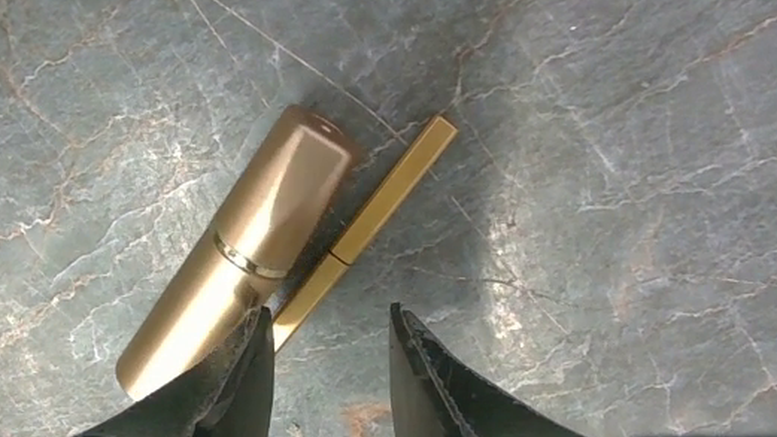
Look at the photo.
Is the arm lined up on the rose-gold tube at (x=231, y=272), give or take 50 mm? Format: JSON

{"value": true}

